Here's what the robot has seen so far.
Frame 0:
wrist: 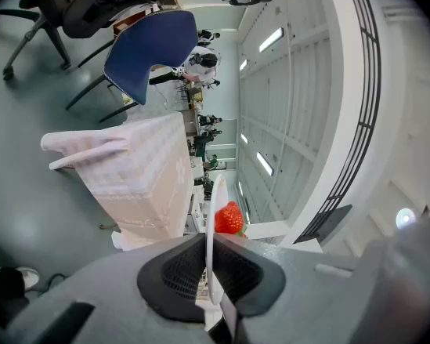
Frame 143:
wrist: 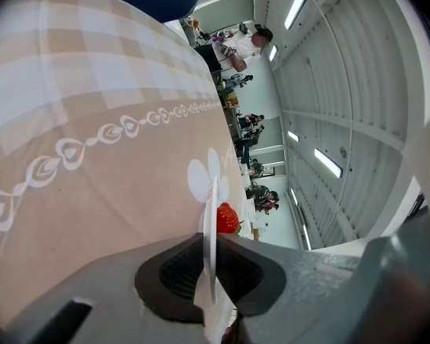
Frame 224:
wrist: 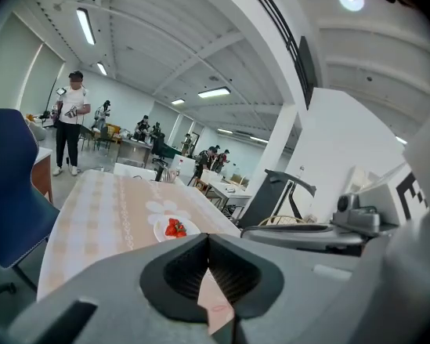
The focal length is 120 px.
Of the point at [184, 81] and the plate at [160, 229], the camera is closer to the plate at [160, 229].
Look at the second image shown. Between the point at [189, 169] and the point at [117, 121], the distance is 10 centimetres.
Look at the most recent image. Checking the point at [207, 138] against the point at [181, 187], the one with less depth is the point at [181, 187].
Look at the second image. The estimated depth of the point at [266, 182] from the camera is 480 centimetres.
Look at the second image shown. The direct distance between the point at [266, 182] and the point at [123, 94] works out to 526 centimetres.
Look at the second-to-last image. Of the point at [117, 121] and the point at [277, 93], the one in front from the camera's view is the point at [117, 121].
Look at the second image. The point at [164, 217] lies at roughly 10 centimetres from the camera.
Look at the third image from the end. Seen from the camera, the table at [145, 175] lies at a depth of 33 centimetres.
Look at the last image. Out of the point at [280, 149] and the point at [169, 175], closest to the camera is the point at [169, 175].
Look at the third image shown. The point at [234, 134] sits 520 centimetres from the camera.
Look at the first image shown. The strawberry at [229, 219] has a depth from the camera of 12 centimetres.
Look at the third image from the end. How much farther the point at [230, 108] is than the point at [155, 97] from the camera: 279 centimetres.
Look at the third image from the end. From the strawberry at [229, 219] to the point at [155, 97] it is 278 centimetres.
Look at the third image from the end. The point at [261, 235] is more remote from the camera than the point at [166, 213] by 170 centimetres.
